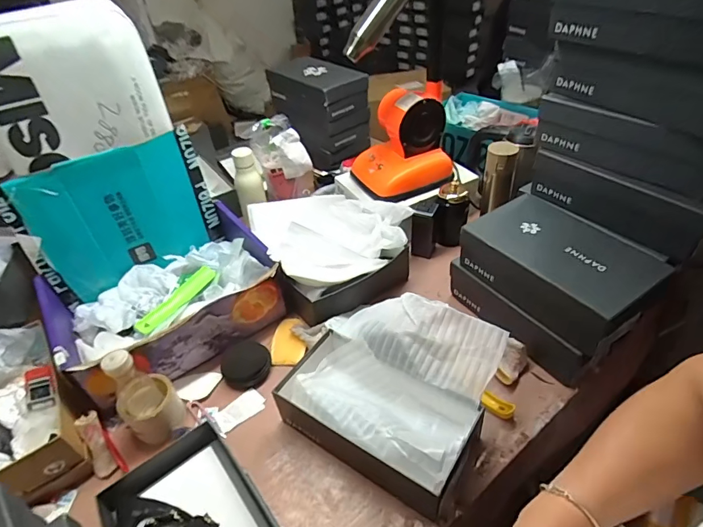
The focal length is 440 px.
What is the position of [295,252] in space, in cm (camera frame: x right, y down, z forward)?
(-11.9, -2.4, 92.7)

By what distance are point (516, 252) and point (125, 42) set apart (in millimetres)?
755

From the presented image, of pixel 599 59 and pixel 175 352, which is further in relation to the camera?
pixel 175 352

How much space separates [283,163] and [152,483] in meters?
0.72

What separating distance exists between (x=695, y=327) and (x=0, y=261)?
1303 mm

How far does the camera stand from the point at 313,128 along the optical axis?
49.44 inches

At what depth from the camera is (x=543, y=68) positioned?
1.27 metres

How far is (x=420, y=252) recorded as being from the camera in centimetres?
105.3

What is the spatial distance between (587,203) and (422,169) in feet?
1.23

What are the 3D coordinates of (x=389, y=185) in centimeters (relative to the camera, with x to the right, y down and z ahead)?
(8.8, -18.3, 103.0)

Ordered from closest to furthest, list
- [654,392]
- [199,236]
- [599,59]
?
[654,392]
[599,59]
[199,236]

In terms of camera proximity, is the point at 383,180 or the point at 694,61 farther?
the point at 383,180

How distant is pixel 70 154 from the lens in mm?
798

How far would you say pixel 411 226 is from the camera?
38.93 inches

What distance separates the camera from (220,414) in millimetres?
775

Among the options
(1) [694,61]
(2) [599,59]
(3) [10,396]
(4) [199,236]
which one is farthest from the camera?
(4) [199,236]

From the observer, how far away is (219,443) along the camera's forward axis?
62.6 centimetres

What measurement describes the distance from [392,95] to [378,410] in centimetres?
70.6

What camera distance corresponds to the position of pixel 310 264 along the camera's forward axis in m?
0.94

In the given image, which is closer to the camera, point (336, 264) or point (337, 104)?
point (336, 264)

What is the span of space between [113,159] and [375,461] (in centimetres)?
69.5

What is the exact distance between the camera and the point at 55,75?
71.9 centimetres

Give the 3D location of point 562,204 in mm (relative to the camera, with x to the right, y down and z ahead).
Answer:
(399, -113, 834)
